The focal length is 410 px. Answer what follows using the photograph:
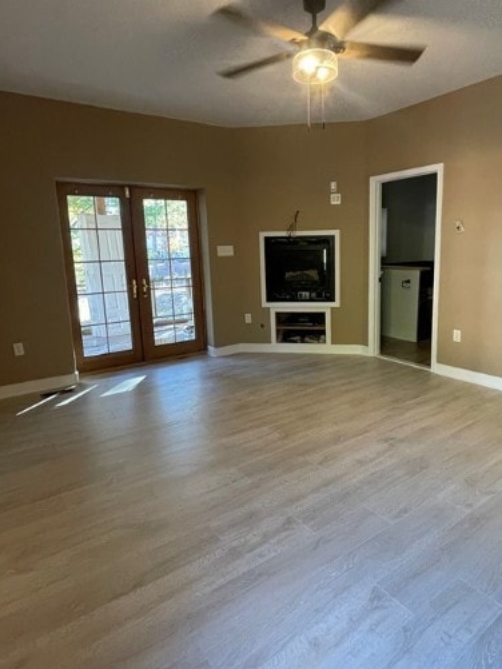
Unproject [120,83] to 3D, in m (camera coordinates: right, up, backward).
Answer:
(-1.10, 2.18, -3.62)

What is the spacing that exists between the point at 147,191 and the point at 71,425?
272cm

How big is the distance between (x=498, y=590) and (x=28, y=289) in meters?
4.34

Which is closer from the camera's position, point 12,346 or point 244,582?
point 244,582

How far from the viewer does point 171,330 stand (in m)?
5.30

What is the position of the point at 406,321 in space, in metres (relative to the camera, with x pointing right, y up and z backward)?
(2.16, 0.19, -5.43)

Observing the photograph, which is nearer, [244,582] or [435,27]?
[244,582]

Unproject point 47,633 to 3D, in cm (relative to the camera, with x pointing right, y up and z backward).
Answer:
(-74, -110, -164)

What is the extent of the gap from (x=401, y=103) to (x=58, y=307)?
4071 millimetres

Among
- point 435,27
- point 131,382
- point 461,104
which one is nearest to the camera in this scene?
point 435,27

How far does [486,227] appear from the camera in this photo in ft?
11.8

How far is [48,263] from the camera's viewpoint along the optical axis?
4.27m

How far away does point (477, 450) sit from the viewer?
104 inches

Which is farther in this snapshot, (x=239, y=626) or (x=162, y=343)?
(x=162, y=343)

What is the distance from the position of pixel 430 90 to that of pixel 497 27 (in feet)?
3.67

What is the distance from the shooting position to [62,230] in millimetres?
4409

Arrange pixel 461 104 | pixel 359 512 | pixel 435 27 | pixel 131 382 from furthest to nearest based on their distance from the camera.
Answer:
pixel 131 382 → pixel 461 104 → pixel 435 27 → pixel 359 512

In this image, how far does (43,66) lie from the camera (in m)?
3.31

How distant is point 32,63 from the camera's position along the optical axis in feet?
10.7

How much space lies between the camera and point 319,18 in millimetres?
2445

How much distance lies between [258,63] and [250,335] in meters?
3.47

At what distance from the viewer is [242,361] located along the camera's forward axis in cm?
508

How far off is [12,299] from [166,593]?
336cm
